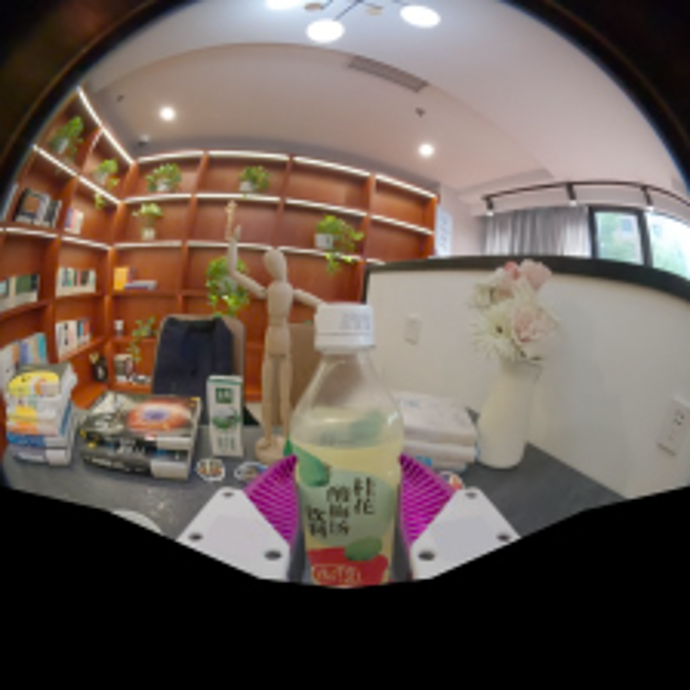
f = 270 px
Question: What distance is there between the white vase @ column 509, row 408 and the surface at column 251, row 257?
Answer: 2.30m

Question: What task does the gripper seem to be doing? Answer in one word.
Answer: Grasping

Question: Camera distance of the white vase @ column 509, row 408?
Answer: 0.40m

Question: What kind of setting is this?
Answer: It is an indoor room like an office or study, with wooden shelves along the walls.

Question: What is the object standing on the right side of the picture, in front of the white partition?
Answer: It is a white vase holding pale pink and white flowers.

